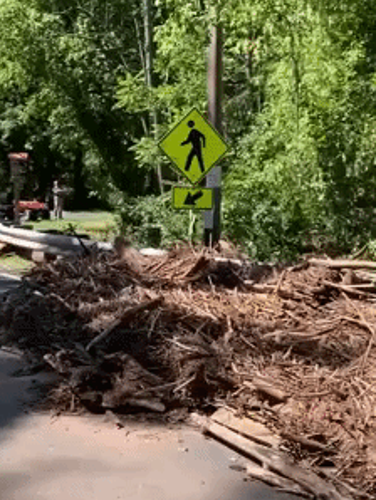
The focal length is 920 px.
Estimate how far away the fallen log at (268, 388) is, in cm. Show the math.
Endpoints: (247, 381), (286, 401)
Real size ≈ 30.2 cm
Apparent size = sqrt((286 - 247)^2 + (401 - 381)^2) = 44 px
Depth = focal length * real size / apparent size = 920 * 30.2 / 44 = 631.5 cm
